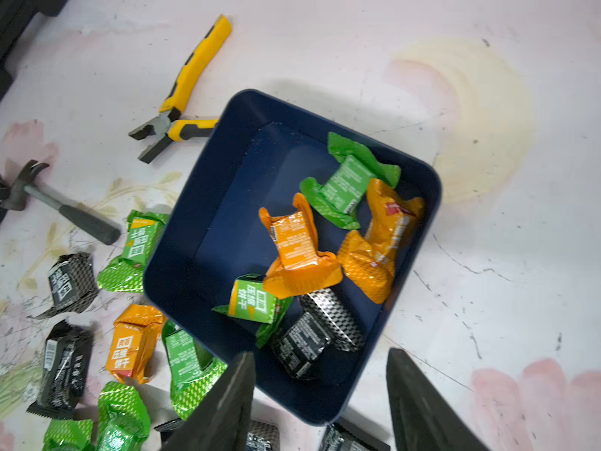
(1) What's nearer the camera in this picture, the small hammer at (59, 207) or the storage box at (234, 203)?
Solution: the storage box
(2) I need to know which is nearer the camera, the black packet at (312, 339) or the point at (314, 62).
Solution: the black packet at (312, 339)
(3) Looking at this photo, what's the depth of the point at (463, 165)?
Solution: around 21.6 cm
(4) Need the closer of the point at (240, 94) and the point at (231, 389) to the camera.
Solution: the point at (231, 389)
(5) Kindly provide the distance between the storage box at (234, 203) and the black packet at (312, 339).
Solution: around 14.6 cm
